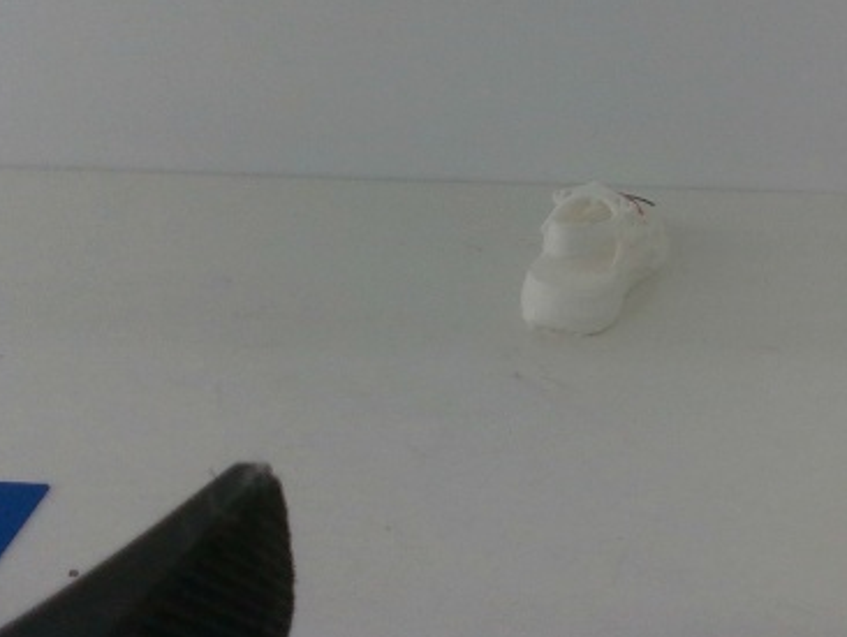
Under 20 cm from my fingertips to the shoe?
Nope
